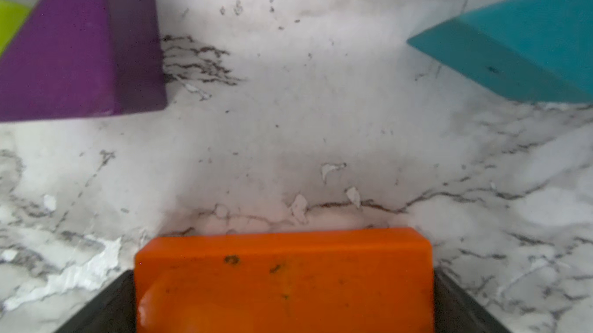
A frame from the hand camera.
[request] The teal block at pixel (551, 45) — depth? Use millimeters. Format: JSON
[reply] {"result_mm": 70}
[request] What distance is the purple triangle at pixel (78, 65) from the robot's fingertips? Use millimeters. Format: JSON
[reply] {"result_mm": 85}
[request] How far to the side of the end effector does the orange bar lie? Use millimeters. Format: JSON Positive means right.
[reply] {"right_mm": 5}
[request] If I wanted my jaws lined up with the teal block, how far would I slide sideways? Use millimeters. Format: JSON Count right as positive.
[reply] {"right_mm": 62}
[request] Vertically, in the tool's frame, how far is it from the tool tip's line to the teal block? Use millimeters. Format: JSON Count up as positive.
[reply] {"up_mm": 73}
